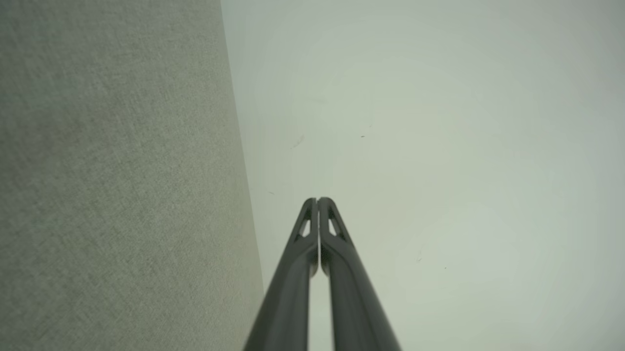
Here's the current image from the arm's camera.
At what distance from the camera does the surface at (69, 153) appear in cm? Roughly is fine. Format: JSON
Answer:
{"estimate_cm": 10}
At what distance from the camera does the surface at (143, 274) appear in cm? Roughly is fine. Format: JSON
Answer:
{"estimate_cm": 15}
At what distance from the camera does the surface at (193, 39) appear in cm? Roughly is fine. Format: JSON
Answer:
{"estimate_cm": 19}
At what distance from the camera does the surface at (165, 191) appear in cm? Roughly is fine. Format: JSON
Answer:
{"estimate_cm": 17}
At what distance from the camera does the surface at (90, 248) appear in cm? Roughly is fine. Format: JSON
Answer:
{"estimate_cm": 11}
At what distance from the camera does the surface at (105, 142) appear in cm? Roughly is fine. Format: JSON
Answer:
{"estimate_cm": 12}
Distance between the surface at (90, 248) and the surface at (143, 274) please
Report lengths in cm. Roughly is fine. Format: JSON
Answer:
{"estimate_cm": 5}
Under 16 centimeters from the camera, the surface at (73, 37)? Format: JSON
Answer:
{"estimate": true}
